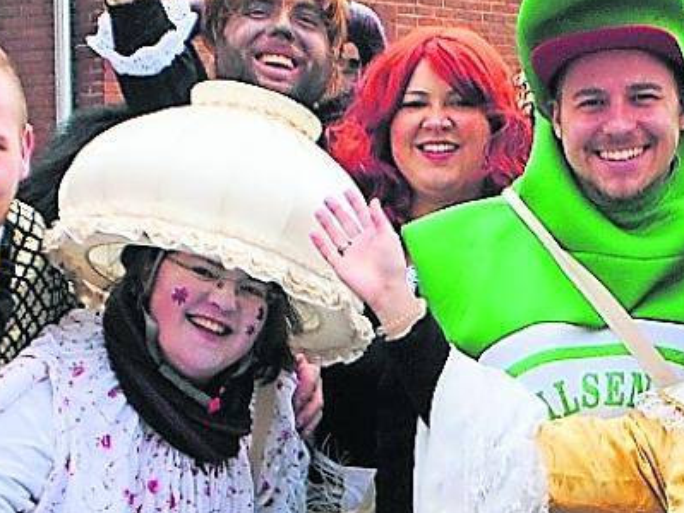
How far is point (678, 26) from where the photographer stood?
3159 mm

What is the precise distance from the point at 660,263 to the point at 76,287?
970mm

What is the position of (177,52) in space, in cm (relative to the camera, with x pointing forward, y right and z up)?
(393, -34, 42)

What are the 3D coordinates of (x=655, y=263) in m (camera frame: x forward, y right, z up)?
(3.12, 0.52, -0.01)

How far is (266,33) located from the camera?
13.1ft

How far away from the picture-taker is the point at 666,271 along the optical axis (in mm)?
3109

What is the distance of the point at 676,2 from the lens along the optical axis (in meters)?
3.15

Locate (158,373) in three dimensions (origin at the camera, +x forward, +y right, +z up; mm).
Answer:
(2973, -285, -182)

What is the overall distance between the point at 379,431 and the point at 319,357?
349 mm

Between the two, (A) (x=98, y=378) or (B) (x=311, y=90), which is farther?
(B) (x=311, y=90)

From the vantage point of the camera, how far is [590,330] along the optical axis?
3104 mm

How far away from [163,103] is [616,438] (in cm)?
139

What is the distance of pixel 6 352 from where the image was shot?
311 centimetres

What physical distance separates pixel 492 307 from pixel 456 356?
0.17 metres

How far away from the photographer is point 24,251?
321 cm

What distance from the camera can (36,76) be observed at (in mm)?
10923

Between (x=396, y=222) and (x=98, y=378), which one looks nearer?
(x=98, y=378)

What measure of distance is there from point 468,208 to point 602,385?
1.42 ft

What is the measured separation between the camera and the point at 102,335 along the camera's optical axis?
10.0ft

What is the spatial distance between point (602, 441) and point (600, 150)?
0.51m

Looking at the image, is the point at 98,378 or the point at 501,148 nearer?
the point at 98,378
